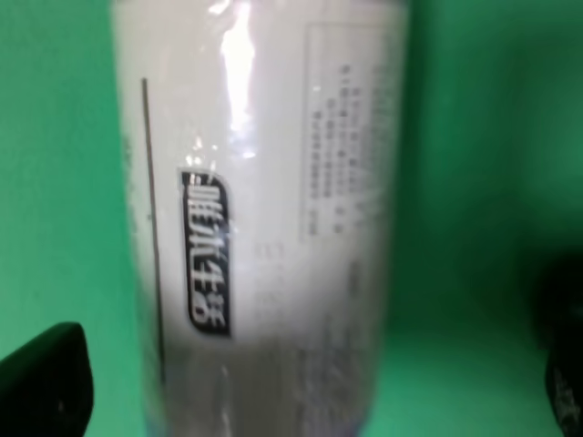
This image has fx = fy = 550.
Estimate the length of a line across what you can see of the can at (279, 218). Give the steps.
Physical span ≈ 5.9 cm
Endpoints: (131, 218), (390, 218)
Span in the image = 390 - 131 = 259 px
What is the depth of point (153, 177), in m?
0.112
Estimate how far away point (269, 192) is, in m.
0.109
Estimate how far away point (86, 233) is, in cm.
17.0
